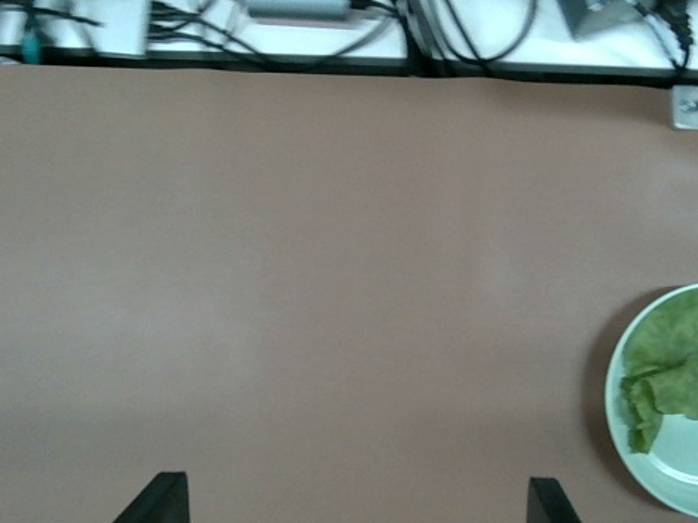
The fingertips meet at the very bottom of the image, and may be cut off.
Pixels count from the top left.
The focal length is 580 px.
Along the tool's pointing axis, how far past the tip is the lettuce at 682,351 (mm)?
roughly 328 mm
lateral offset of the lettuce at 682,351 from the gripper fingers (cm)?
25.7 cm right
